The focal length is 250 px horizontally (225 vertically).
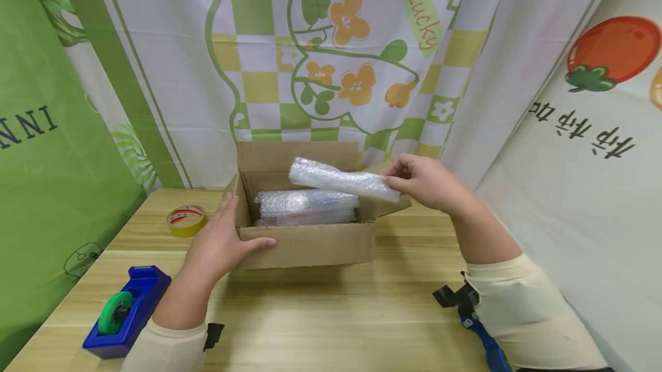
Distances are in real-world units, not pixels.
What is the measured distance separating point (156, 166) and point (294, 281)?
1.758ft

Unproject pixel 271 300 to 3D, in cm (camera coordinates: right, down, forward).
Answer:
(-11.1, 25.5, 50.1)

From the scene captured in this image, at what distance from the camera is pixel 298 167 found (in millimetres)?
437

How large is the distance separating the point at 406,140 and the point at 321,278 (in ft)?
1.469

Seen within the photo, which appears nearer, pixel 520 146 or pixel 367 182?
pixel 367 182

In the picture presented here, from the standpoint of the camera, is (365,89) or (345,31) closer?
(345,31)

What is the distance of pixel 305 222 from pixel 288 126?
0.264 meters

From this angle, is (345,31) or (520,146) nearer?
(345,31)

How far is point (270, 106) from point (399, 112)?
0.988 ft

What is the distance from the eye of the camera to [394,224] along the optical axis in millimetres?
688

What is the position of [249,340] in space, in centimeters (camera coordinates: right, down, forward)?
(-13.9, 30.8, 44.9)

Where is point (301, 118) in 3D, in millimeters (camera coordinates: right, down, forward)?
(-61, -178, 593)

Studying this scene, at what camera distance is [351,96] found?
1.885ft

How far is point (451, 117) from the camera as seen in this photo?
60.9cm

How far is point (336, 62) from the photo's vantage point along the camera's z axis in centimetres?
51.4

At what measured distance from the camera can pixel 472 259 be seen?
325 mm

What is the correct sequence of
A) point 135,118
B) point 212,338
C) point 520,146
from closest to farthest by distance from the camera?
point 212,338, point 135,118, point 520,146

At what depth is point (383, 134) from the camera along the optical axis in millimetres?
644

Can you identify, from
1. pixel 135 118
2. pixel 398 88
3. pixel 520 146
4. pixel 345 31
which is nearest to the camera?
pixel 345 31

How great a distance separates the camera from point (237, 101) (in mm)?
554

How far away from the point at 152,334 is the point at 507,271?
438 millimetres

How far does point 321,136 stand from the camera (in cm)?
64.2

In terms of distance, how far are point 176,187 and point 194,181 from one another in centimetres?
7.7
